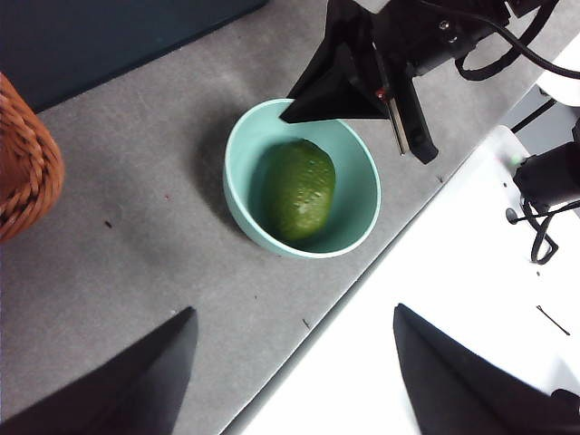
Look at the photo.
Q: Because of the basket at pixel <31, 160>, which side of the frame is the safe lane, left or right?
A: right
Q: Of two statements, 'the basket at pixel <31, 160> is left of the centre' and 'the basket at pixel <31, 160> is right of the centre', which is true, the second or the first?
A: the first
